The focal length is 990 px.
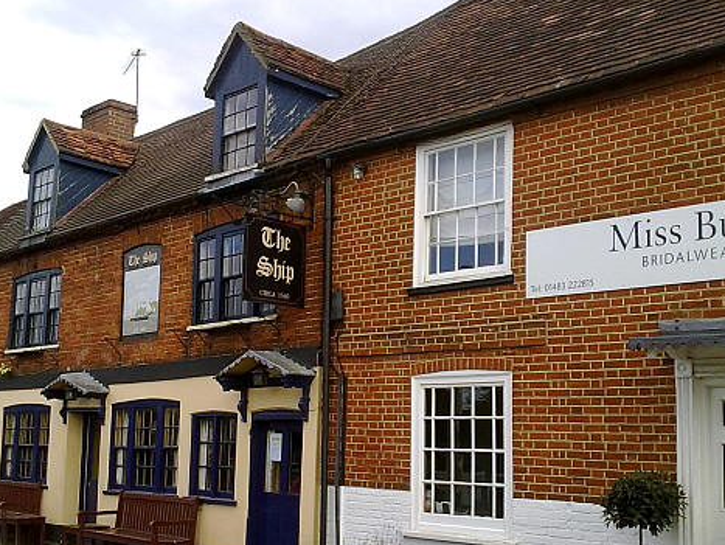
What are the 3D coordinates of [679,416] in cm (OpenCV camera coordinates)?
(298, 136, 939)

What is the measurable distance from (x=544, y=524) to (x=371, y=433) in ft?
8.70

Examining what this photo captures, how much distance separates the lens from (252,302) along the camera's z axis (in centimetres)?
1342

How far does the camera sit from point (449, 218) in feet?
39.2

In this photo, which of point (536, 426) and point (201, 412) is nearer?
point (536, 426)

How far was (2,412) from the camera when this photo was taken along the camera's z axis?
19731mm

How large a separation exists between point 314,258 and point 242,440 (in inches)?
113

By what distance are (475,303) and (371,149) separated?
271 cm

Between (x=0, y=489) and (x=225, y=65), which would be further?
(x=0, y=489)

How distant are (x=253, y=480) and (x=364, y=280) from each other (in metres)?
3.42

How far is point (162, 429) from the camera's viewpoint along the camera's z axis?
15.6 metres

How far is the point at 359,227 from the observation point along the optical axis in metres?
12.8

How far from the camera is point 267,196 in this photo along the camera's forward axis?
556 inches

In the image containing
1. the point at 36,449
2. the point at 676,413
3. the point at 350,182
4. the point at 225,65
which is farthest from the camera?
the point at 36,449

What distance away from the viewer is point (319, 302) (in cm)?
1319

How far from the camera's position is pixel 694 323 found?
30.1 ft

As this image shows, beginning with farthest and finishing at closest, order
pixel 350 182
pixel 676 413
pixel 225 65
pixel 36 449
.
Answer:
1. pixel 36 449
2. pixel 225 65
3. pixel 350 182
4. pixel 676 413

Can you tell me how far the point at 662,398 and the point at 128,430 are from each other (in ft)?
31.9

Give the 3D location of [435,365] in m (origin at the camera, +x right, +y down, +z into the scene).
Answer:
(0.85, 1.09, 11.56)

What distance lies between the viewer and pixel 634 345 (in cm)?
912

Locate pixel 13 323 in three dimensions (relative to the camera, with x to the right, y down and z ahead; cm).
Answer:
(-717, 105, 2000)

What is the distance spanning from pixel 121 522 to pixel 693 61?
1105 centimetres

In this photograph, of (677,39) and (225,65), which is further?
(225,65)
